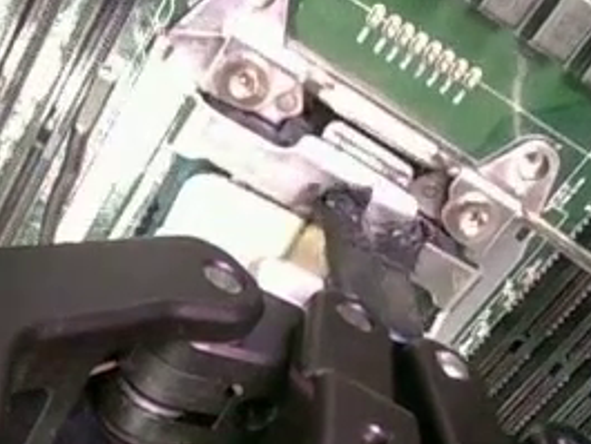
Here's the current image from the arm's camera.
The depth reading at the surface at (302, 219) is 15.4 cm.
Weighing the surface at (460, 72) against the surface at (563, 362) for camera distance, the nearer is the surface at (460, 72).
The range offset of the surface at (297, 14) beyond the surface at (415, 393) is 3.0 cm.
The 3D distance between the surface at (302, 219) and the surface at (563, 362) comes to 6.1 cm.
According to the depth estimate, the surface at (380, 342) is 11.7 cm from the camera.
